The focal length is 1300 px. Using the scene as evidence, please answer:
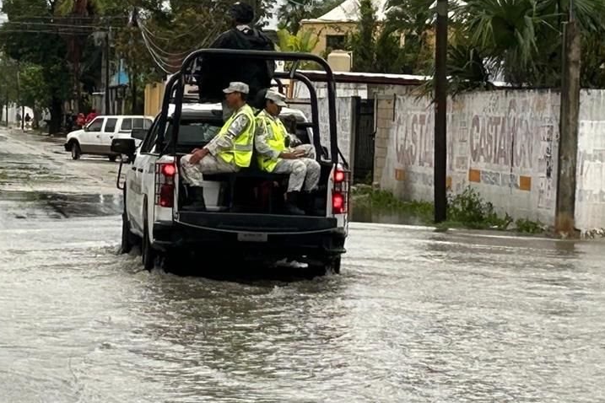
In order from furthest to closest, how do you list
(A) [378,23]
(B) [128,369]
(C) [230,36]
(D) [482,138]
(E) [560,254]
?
1. (A) [378,23]
2. (D) [482,138]
3. (E) [560,254]
4. (C) [230,36]
5. (B) [128,369]

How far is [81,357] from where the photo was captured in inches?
327

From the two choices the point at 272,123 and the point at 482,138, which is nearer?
the point at 272,123

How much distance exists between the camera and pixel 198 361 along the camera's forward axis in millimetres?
8287

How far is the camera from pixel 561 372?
27.2 feet

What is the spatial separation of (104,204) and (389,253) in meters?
9.02

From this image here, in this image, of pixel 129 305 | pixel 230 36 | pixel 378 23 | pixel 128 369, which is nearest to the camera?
pixel 128 369

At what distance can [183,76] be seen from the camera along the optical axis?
1204cm

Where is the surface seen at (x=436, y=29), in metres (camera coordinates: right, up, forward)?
(2.18, 2.81, 21.14)

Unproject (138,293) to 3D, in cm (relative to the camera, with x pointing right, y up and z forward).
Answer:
(-140, -79, 1105)

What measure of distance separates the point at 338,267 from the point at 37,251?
362 cm

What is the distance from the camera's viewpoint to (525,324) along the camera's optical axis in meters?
10.1

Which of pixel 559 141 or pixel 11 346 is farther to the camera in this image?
pixel 559 141

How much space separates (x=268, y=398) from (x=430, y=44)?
3246 cm

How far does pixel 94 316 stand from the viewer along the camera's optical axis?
978 centimetres

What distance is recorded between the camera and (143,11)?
63.9 metres

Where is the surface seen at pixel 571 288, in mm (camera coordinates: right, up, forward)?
(2583, -838, 12527)

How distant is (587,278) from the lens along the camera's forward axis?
13.5 m

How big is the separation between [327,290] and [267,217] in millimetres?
856

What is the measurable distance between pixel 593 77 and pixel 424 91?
363cm

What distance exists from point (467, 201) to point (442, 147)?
1384mm

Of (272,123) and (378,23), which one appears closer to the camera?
(272,123)

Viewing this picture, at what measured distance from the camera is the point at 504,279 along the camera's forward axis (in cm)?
1299
